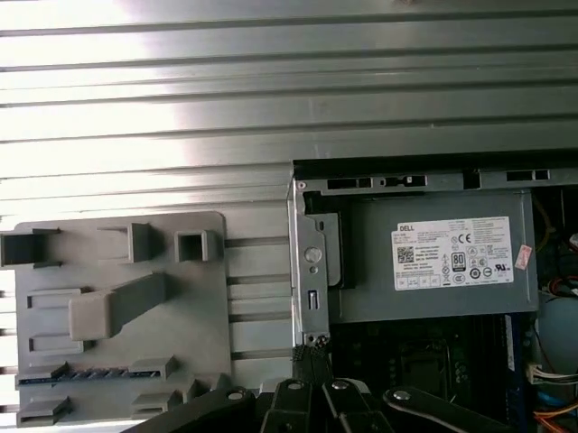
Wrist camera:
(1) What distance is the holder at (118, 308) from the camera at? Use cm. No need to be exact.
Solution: 25 centimetres
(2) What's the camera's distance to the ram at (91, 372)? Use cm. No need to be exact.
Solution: 36 centimetres
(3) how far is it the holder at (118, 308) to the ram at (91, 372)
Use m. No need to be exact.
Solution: 0.17 metres
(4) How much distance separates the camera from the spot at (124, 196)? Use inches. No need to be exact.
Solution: 15 inches
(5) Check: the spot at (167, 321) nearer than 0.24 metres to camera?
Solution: No
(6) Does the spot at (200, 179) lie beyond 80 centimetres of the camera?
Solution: No
